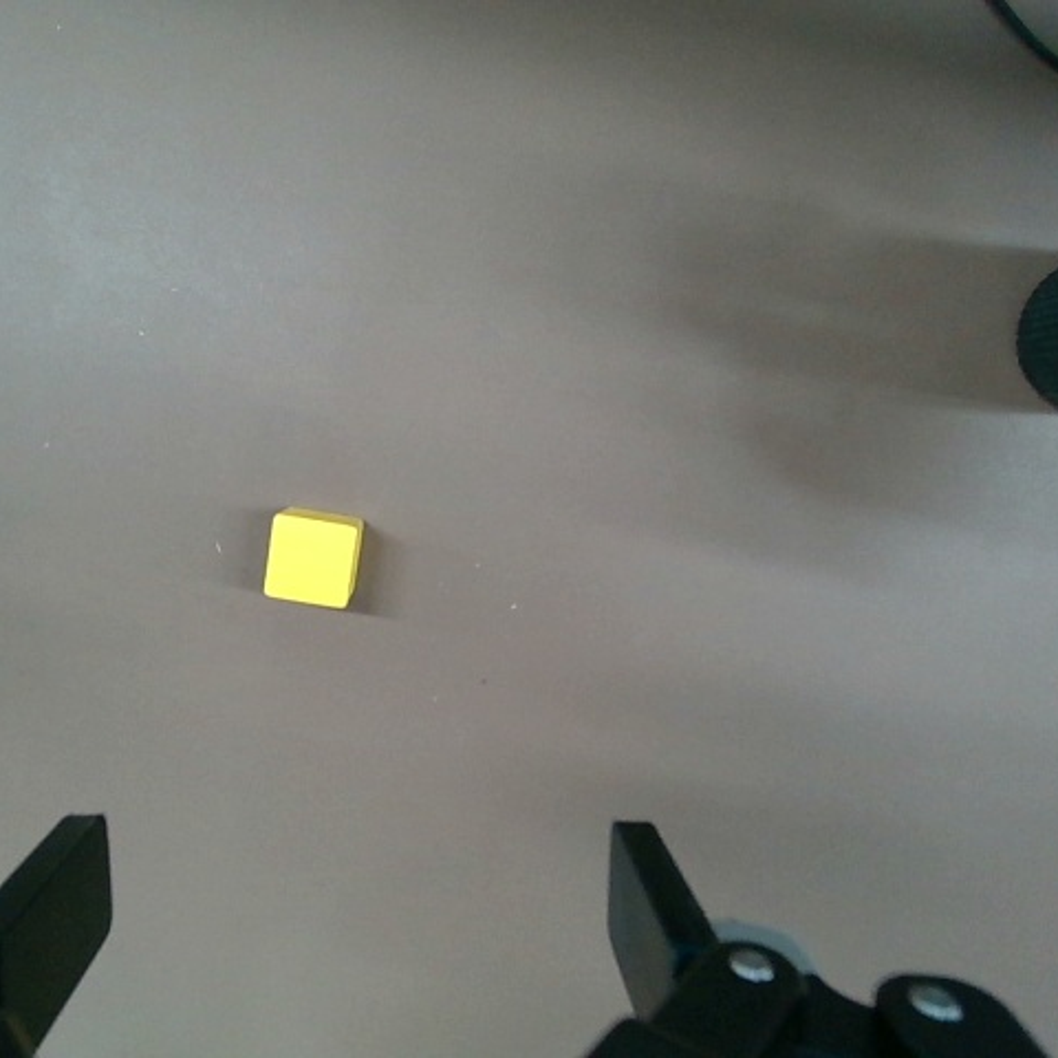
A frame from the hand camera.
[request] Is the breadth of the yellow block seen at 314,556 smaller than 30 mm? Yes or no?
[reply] no
